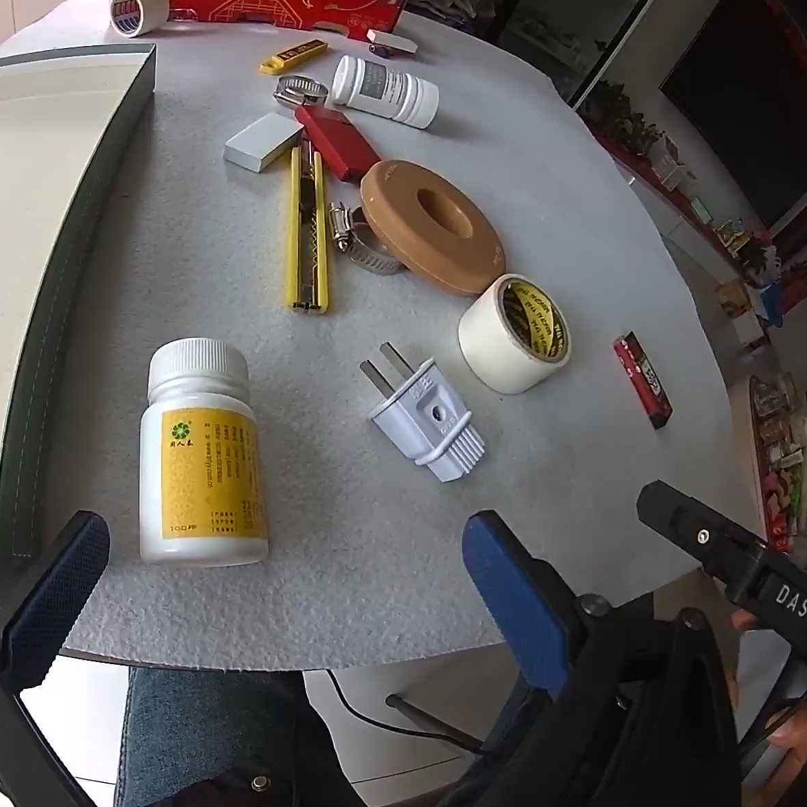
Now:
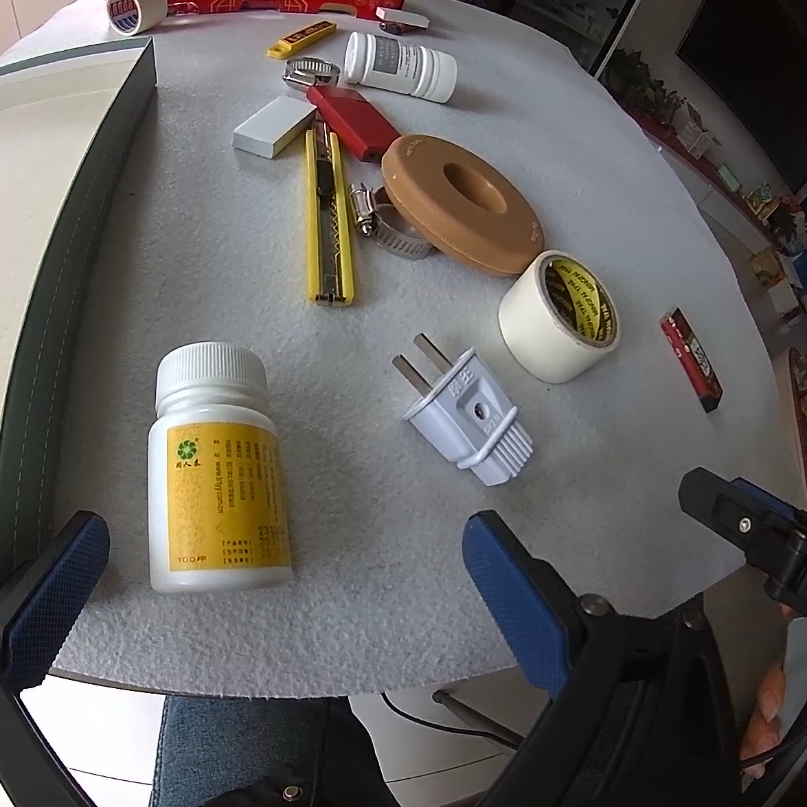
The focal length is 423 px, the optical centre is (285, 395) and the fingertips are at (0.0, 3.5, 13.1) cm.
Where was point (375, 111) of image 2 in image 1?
[358, 134]
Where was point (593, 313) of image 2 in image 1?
[546, 332]
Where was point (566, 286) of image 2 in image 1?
[523, 306]
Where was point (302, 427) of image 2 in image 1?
[276, 421]
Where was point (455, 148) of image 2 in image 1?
[429, 174]
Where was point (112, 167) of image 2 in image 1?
[111, 169]
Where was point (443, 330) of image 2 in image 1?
[406, 341]
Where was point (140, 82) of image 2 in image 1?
[142, 88]
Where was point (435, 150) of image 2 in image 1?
[411, 175]
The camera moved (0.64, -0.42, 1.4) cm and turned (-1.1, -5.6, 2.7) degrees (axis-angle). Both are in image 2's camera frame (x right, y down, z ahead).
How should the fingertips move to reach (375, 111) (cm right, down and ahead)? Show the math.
In image 1: (358, 134)
Lens distortion: too large to triangulate
Depth by eye ≈ 19.5 cm
Right of the camera ≈ 5.1 cm
Down from the camera ≈ -16.0 cm
From the fingertips = (right, down, depth) − fingertips = (5.1, -16.0, 19.5) − (0.0, 3.5, 13.1) = (5.1, -19.5, 6.4) cm
If I closed now, would that point be between the fingertips? no
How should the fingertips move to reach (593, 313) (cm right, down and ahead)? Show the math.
In image 1: (546, 332)
Lens distortion: too large to triangulate
Depth by eye ≈ 14.4 cm
Right of the camera ≈ 13.2 cm
Down from the camera ≈ -3.5 cm
From the fingertips = (right, down, depth) − fingertips = (13.2, -3.5, 14.4) − (0.0, 3.5, 13.1) = (13.2, -7.0, 1.3) cm
If I closed now, would that point be between the fingertips? no
